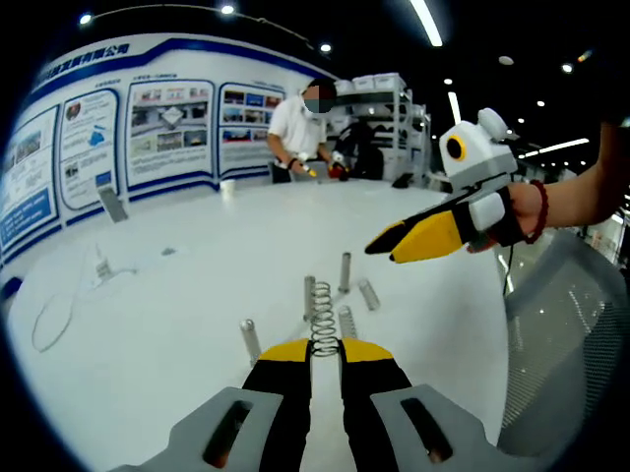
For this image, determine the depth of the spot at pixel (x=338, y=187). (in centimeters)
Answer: 124.8 cm
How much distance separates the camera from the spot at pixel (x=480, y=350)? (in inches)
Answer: 6.4 in
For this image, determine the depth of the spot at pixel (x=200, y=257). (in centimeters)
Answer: 36.7 cm
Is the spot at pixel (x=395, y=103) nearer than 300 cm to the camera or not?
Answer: yes
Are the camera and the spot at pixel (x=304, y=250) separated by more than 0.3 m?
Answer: yes
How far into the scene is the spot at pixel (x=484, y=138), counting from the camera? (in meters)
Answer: 0.130 m
